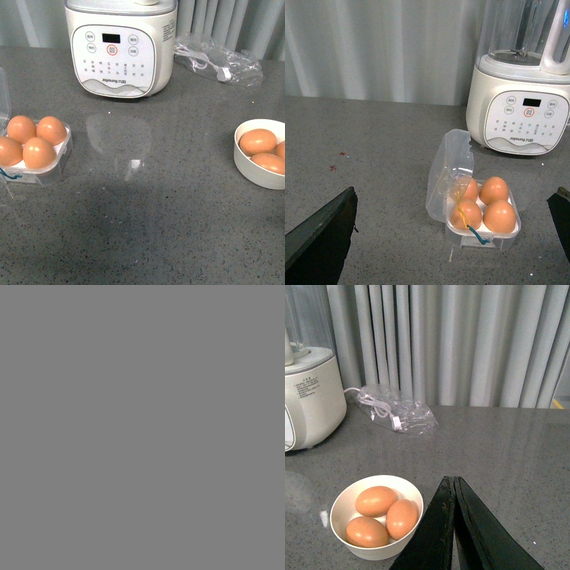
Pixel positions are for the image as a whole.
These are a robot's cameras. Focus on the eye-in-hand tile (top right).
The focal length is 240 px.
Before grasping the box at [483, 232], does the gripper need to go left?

No

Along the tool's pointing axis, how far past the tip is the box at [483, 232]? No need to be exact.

13 cm forward.

